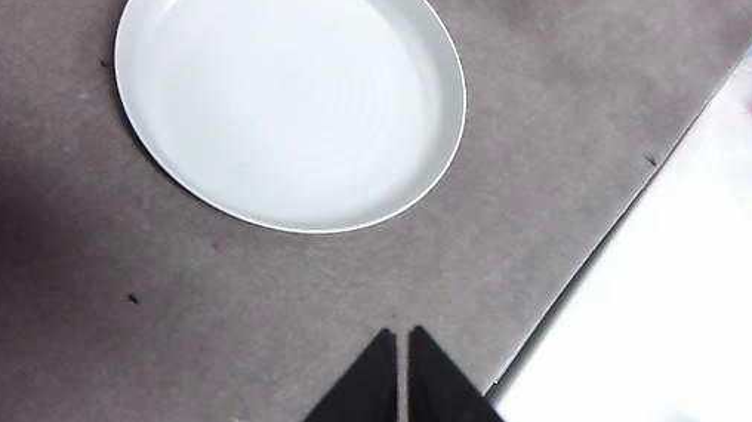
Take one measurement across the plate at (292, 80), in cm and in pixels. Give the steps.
Real size ~ 18.7 cm
Edges: (117, 79), (462, 79)
Size in pixels = 462 - 117 = 345 px
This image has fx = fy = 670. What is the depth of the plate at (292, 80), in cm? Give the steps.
Distance = focal length * real size / size in pixels = 670 * 18.7 / 345 = 36.3 cm
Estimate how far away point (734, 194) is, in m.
0.451
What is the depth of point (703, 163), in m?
0.453
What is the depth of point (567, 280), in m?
0.385
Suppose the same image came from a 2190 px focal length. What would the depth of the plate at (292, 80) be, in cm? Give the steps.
Distance = focal length * real size / size in pixels = 2190 * 18.7 / 345 = 118.7 cm
